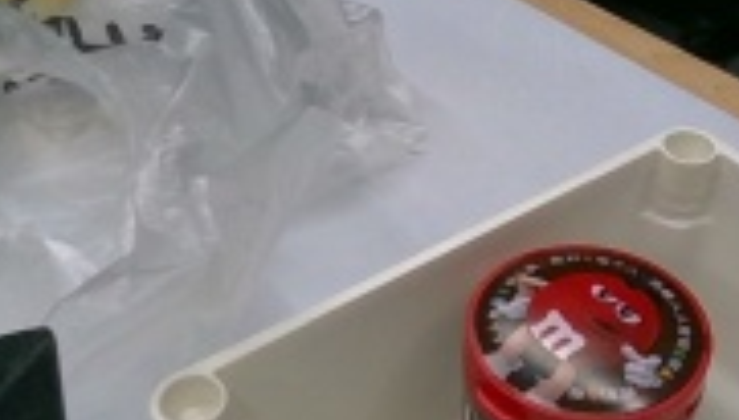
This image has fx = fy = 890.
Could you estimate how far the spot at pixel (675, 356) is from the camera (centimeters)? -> 22.3 cm
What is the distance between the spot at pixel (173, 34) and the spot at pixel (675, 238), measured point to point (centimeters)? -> 20.5 cm
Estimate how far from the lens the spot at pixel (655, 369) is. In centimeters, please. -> 22.0 cm
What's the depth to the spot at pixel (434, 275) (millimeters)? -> 253 mm
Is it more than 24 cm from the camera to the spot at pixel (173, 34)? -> Yep
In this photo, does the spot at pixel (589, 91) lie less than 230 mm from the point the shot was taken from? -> Nope
